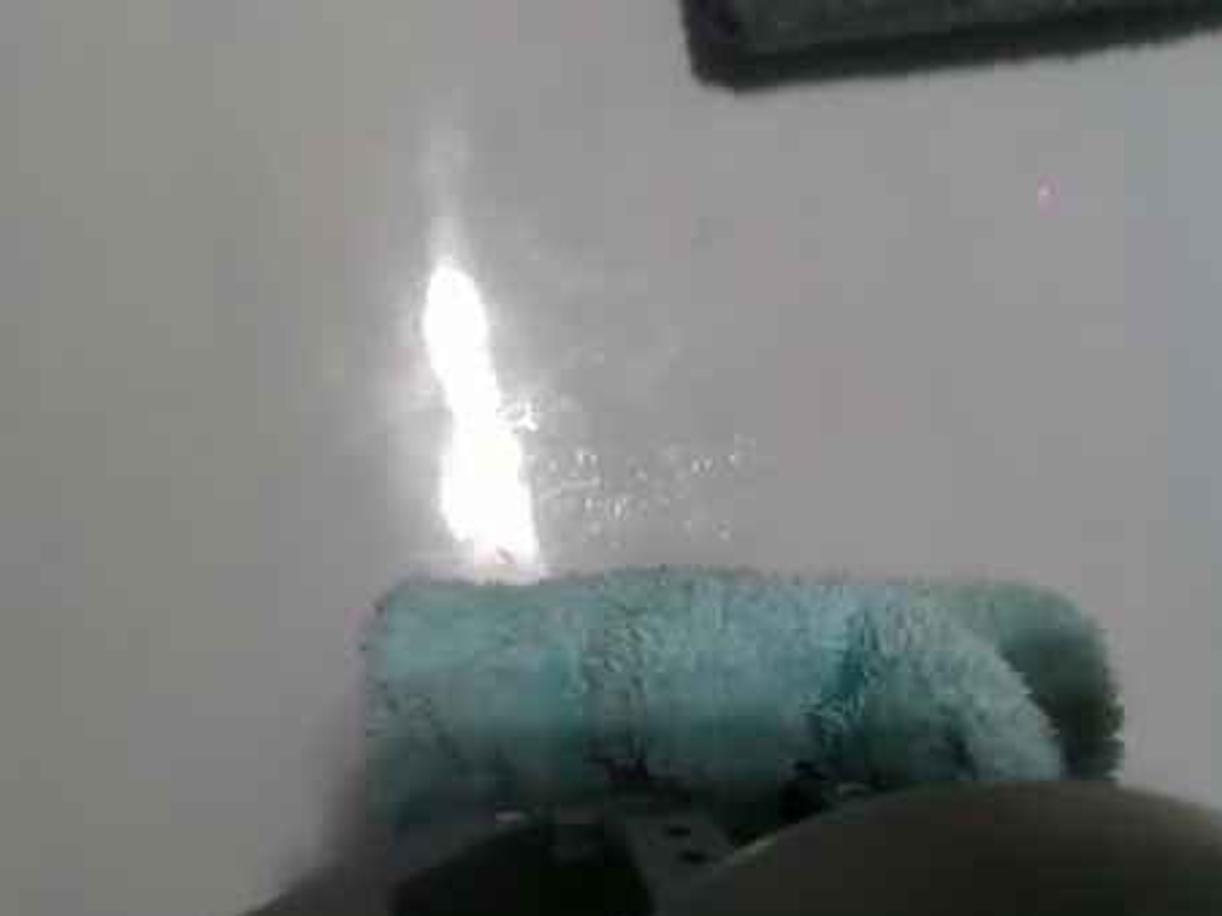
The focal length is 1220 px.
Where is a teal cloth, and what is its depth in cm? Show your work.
Position in the image: (694, 681)
Endpoints: (369, 700), (1114, 700)
Size in pixels = 1114 - 369 = 745 px
True size: about 10.2 cm
Distance from the camera = focal length * true size / size in pixels = 1220 * 10.2 / 745 = 16.7 cm
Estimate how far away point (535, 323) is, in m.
0.239
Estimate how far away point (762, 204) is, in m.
0.243
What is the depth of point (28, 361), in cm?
23.5
